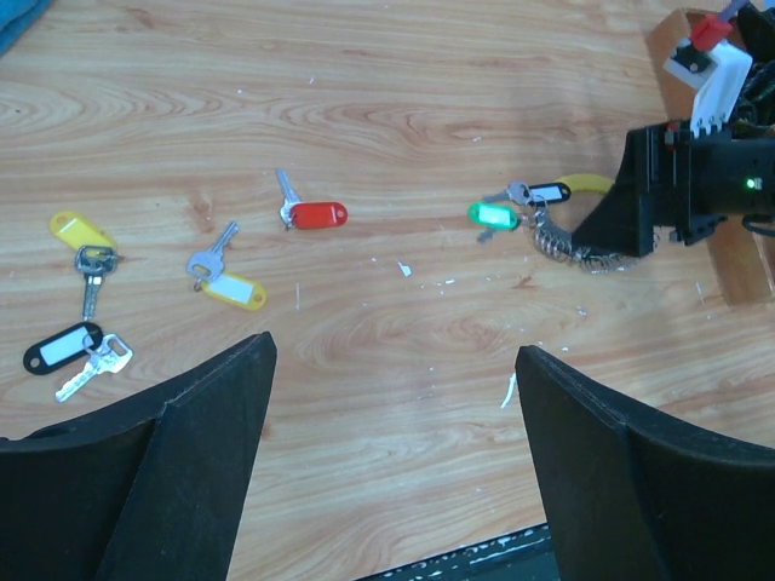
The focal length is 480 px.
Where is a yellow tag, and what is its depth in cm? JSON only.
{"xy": [68, 224], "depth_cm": 33.5}
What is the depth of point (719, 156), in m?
0.345
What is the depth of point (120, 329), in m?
0.330
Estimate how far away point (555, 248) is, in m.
0.456
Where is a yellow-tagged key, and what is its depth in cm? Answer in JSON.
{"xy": [233, 289], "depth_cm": 35.8}
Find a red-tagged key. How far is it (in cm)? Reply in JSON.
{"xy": [308, 214], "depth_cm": 38.8}
